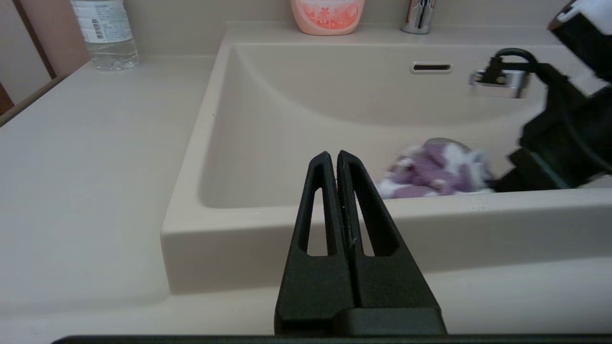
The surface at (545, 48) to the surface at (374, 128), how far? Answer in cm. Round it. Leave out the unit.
29
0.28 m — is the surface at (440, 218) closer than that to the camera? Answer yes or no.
yes
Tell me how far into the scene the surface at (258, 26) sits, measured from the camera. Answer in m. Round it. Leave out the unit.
0.50
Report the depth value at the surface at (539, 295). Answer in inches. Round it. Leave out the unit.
8
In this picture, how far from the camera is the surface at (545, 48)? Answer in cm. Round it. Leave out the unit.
48
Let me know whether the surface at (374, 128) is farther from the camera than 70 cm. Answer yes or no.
no
